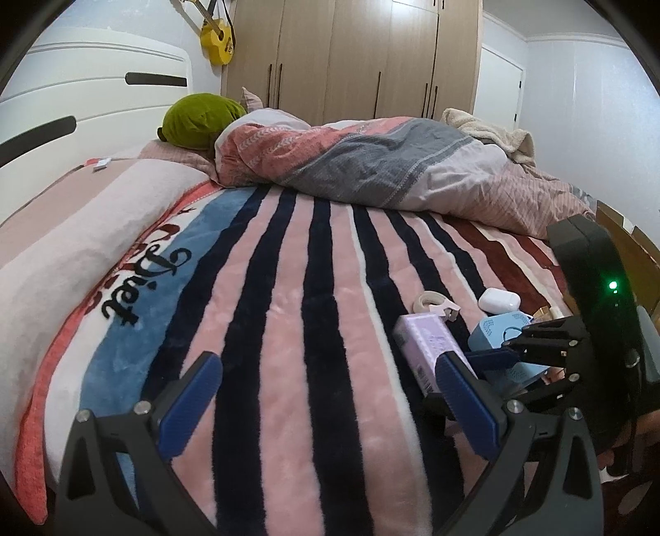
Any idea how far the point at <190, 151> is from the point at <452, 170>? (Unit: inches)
That's roughly 23.4 inches.

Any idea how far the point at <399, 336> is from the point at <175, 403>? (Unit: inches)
That's roughly 7.0 inches.

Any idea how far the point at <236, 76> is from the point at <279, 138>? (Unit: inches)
That's roughly 68.9 inches.

